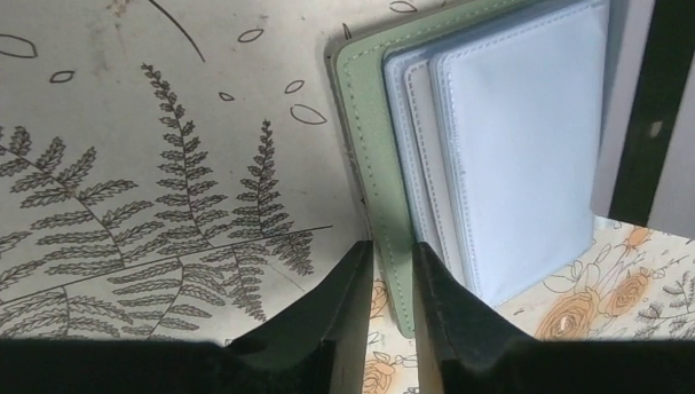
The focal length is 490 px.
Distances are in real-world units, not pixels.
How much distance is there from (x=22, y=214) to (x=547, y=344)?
11.2 cm

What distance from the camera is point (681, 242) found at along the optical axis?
0.763 feet

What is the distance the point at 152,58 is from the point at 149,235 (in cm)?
4.2

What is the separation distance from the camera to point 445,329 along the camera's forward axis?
8.0cm

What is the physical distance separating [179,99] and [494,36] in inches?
3.06

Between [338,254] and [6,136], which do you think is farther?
[338,254]

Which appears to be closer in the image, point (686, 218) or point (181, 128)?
point (181, 128)

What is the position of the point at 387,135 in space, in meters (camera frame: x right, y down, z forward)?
(0.011, -0.016, 0.132)

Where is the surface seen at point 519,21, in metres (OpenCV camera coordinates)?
(0.046, -0.047, 0.126)

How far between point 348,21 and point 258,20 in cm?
2.1

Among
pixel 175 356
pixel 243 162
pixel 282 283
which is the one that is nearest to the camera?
pixel 175 356

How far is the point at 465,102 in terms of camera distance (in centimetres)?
12.7

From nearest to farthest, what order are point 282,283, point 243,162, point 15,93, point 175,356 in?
point 175,356 < point 15,93 < point 243,162 < point 282,283

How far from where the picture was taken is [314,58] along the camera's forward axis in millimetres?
118

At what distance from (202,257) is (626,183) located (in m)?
0.131

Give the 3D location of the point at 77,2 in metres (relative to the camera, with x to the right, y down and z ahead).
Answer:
(-0.050, -0.036, 0.096)

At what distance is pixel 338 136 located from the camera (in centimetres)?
13.0

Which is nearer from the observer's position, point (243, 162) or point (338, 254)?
point (243, 162)

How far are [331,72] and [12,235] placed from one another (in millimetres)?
77

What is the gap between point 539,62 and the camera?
0.433 feet

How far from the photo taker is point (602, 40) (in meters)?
0.138

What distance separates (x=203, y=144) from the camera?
0.385ft

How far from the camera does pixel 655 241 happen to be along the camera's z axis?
22.1 cm
